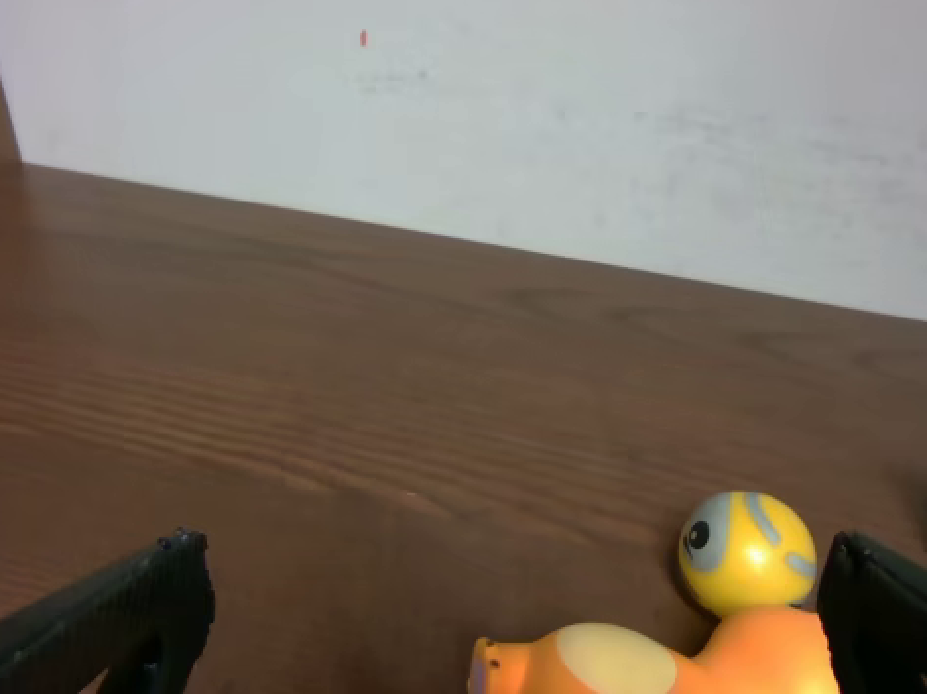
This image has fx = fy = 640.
Fingertips to the ball, what's the distance in centimeters? Answer: 20.3 cm
how far the orange toy from gripper fingers
(Unit: centimeters) Answer: 16.4 cm
